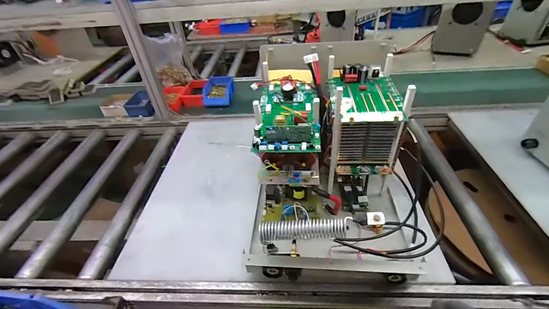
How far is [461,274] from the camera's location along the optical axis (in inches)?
29.71

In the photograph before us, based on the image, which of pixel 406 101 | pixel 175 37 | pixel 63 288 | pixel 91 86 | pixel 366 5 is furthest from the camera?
pixel 91 86

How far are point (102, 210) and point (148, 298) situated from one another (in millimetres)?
899

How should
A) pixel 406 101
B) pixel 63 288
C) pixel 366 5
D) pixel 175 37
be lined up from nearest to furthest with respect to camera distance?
pixel 406 101 → pixel 63 288 → pixel 366 5 → pixel 175 37

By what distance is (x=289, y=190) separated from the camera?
627 millimetres

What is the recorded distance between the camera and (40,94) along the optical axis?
46.37 inches

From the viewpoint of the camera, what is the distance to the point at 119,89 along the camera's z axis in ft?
4.157

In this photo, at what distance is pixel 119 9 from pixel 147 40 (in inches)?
12.35

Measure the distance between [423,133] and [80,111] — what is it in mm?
1385

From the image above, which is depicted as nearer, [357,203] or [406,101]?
[406,101]

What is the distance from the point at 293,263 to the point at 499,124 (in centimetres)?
78.9

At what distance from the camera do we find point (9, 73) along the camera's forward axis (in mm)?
1442

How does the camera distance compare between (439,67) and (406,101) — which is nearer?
(406,101)

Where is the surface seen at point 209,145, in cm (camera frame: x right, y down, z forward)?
(-21.5, -3.0, 88.2)

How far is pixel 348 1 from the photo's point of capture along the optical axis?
29.73 inches

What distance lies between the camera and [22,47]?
148.4 centimetres

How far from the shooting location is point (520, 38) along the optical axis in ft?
4.526

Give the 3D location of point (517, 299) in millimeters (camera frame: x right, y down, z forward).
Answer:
(443, 265, 488)

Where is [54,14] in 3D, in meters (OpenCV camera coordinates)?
(-0.650, -0.414, 0.794)

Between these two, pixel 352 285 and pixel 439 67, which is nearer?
pixel 352 285

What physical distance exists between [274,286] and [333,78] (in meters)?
0.469

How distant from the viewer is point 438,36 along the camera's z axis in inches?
49.87

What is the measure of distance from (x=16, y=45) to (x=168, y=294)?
175.7cm
